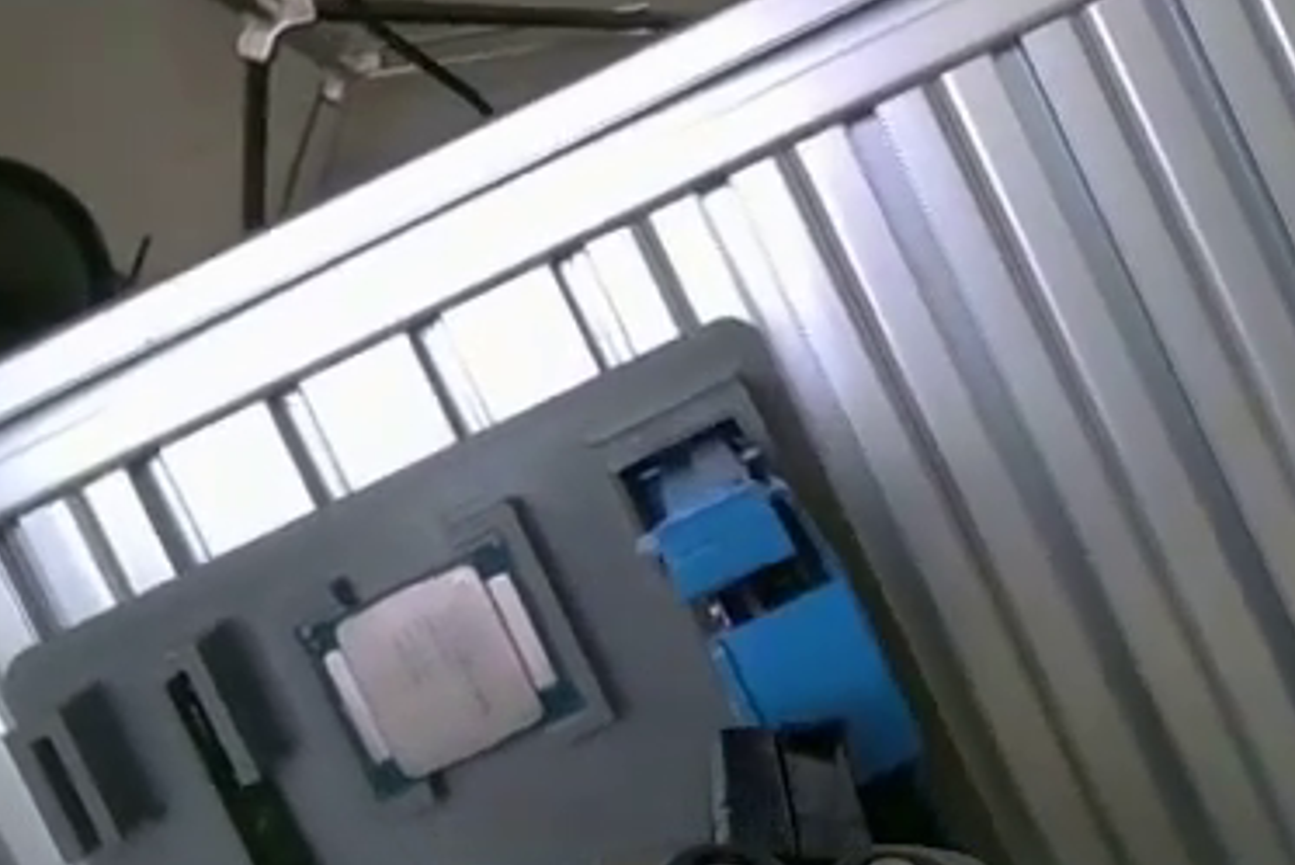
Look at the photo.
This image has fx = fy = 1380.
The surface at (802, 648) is 15.7 centimeters above the table.
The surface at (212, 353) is 0.0 centimeters above the table.
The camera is 34.1 centimeters above the table.
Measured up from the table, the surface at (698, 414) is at 1.9 centimeters.
